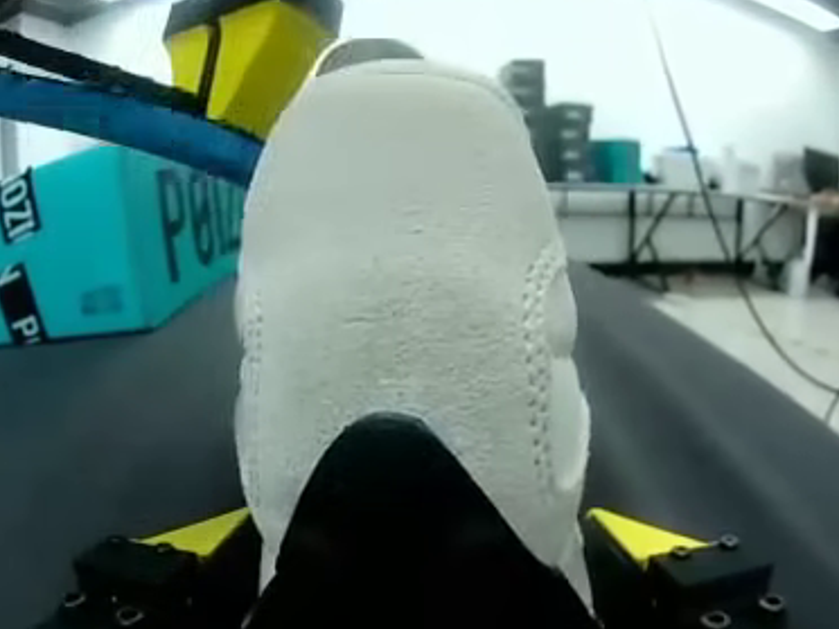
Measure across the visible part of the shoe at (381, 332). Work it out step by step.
Physical span ≈ 6.1 cm
Edge pixels: (240, 334), (574, 330)
Apparent span = √((574 - 240)² + (334 - 330)²) = 334 px
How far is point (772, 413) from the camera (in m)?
0.181
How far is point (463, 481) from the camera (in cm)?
7.2
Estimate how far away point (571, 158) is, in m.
2.611
